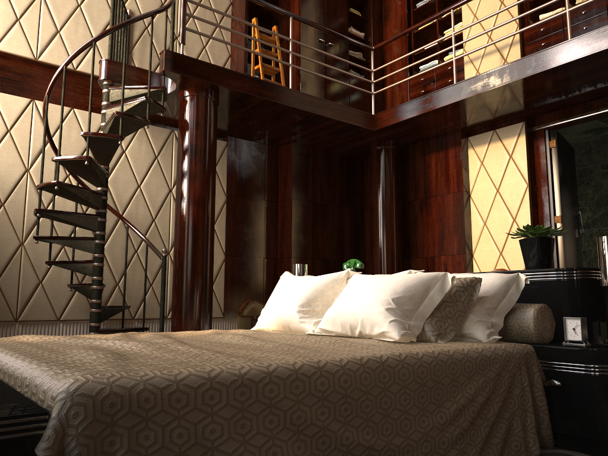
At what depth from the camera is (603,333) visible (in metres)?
2.12

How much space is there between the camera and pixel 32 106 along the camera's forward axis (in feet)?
13.9

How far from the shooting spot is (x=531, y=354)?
6.12 ft

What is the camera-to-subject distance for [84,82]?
4618mm

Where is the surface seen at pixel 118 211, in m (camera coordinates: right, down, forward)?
(-1.62, -0.14, 4.59)

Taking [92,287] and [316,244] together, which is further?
[316,244]

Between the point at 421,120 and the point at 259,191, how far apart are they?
1.79m

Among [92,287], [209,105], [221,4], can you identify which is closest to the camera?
[92,287]

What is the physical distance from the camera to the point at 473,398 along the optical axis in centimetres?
161

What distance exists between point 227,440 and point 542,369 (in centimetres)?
132

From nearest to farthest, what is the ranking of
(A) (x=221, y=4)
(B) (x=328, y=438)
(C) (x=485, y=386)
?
(B) (x=328, y=438) → (C) (x=485, y=386) → (A) (x=221, y=4)

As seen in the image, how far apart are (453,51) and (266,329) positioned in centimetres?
323

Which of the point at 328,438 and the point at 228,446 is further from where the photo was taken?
the point at 328,438

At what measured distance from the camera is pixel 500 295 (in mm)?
2063

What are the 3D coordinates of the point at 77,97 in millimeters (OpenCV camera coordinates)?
(-1964, -1130, 4566)

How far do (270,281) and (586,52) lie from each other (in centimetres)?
344

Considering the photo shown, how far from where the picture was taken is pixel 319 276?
236 centimetres

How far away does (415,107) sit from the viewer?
479 cm

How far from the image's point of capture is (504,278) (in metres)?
2.09

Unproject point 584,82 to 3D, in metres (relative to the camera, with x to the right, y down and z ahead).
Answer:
(2.16, -1.12, 4.05)

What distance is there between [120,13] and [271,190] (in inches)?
86.0

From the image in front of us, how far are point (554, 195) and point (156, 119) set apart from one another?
3.66 metres

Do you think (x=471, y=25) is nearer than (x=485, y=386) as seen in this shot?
No
